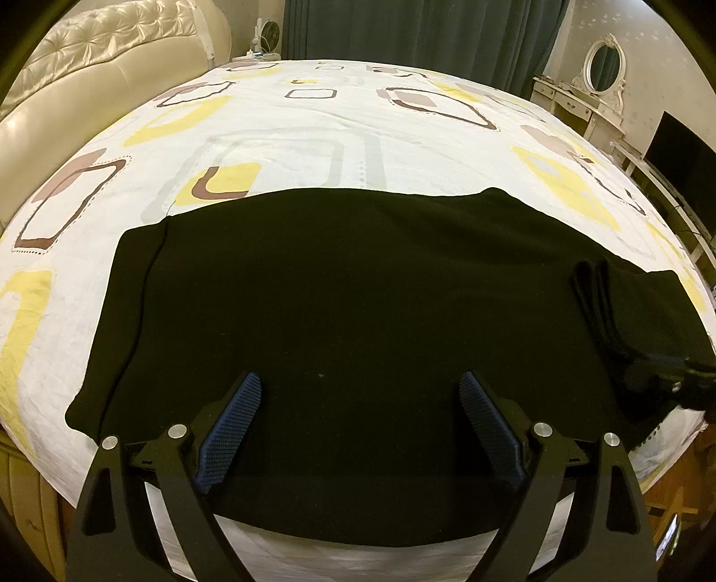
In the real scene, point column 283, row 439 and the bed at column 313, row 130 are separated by 0.356 metres, point to point.
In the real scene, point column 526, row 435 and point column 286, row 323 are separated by 0.110 metres, point to point.
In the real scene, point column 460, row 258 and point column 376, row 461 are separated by 0.130 metres, point to point.
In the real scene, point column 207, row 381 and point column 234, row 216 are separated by 0.109 metres, point to point.
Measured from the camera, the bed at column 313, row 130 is 0.315 metres away.
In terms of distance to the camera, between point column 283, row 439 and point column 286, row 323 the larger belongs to point column 286, row 323.
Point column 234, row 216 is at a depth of 0.164 metres.
